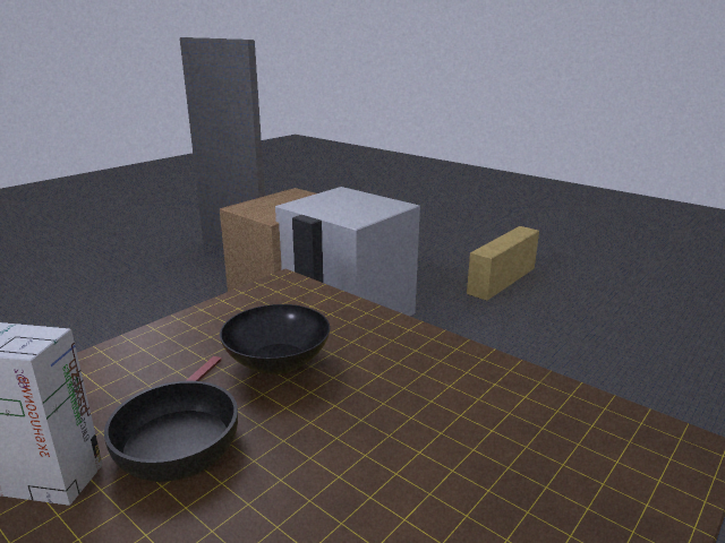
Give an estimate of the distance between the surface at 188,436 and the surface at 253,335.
173mm
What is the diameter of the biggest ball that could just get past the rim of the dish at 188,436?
113mm
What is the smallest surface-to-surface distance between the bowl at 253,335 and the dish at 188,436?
43mm
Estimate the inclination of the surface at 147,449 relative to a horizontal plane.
0°
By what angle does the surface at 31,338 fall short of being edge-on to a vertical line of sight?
90°
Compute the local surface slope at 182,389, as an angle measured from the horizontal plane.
85°
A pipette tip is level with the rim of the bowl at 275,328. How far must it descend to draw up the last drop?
40mm
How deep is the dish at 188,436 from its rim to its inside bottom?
29mm
